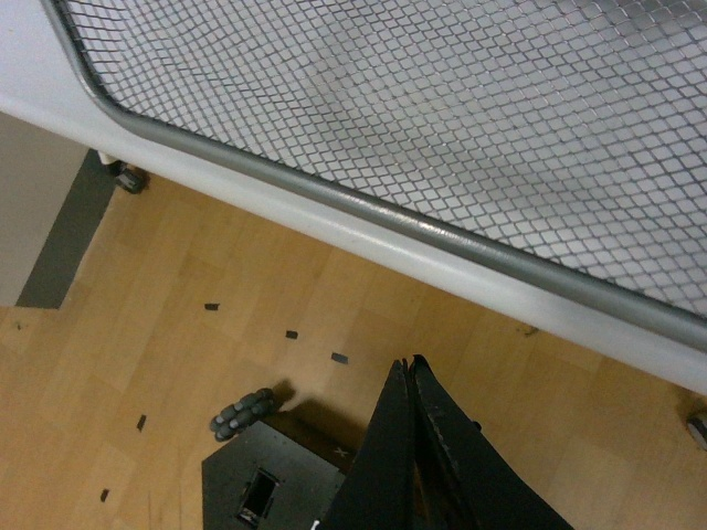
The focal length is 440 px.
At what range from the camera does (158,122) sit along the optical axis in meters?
0.126

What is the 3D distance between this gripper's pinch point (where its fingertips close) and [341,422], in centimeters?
90.0

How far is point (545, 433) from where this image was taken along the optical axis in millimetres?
839

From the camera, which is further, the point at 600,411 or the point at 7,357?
the point at 7,357

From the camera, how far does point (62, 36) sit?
0.121 metres

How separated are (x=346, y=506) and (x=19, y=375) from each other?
143.8 centimetres

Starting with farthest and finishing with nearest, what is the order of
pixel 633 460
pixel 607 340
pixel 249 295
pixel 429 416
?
pixel 249 295 → pixel 633 460 → pixel 607 340 → pixel 429 416

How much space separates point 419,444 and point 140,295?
3.797 ft

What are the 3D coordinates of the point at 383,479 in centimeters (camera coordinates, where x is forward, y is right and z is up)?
(6.5, 0.4, -3.1)

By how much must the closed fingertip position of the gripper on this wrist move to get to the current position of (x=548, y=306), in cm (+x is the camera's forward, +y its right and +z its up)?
(7.0, 6.8, 0.9)

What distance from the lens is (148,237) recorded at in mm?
1113

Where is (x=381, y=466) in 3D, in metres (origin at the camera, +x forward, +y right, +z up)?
(0.068, 0.004, -0.030)

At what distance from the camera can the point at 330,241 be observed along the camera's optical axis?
0.212m

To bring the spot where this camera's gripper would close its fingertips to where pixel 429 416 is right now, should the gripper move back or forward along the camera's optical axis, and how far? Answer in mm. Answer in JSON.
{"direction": "back", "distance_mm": 22}

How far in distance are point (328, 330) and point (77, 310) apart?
0.682 meters

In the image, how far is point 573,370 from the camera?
0.835 meters

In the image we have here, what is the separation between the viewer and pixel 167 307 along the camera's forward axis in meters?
1.081

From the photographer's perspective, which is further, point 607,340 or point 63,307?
point 63,307

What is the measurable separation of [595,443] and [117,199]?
1.231 metres

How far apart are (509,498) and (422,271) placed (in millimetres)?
134

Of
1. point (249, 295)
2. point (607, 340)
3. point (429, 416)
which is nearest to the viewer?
point (429, 416)

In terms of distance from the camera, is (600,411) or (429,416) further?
(600,411)

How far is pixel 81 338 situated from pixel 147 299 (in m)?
0.216

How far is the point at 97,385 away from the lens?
1.100 m

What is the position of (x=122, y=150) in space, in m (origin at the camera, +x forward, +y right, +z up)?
(0.249, -0.132, 0.068)

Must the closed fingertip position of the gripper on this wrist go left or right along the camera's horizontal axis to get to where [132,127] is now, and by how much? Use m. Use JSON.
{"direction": "left", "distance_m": 0.073}

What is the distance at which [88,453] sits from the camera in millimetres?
1086
